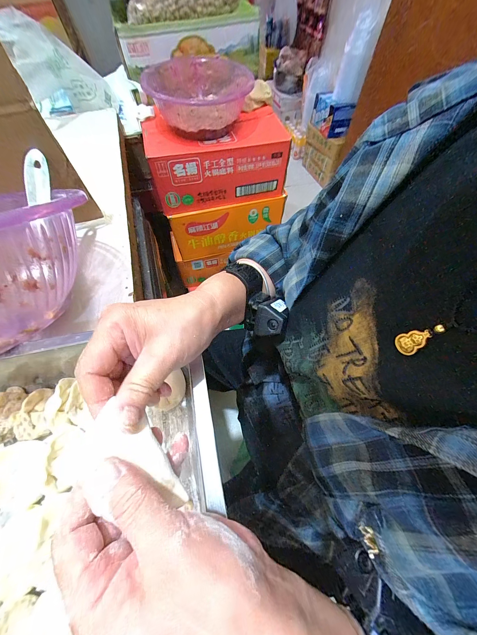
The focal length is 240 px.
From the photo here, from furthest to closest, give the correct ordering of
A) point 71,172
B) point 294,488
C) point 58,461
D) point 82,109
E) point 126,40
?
point 82,109 → point 126,40 → point 71,172 → point 294,488 → point 58,461

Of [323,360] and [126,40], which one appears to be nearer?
[323,360]

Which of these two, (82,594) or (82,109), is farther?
(82,109)

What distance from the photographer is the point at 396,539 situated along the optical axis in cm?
13.4

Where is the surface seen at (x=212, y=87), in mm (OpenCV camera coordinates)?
(-83, -729, 752)

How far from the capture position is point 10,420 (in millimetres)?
245

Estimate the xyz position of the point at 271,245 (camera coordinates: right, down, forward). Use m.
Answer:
(0.043, -0.093, 0.306)

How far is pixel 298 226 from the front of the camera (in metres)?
0.290

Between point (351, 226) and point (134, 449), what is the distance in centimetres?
22.2

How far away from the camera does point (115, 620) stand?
0.331 ft

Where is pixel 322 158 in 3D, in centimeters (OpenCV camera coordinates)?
(59.9, -113.4, 168.8)

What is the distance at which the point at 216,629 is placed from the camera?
101mm

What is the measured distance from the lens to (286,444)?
293 mm

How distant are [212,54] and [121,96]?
34.4 centimetres

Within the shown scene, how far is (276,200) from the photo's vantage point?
864 mm

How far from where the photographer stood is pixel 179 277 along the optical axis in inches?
42.18

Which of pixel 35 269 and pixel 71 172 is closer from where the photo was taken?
pixel 35 269

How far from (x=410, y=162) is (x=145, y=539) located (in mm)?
266

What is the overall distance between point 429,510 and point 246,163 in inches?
33.01

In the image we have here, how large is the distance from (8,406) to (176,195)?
28.12 inches

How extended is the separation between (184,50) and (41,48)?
37.4 centimetres

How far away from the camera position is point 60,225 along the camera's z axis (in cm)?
23.4

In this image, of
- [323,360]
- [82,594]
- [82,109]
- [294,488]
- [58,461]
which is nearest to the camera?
[82,594]
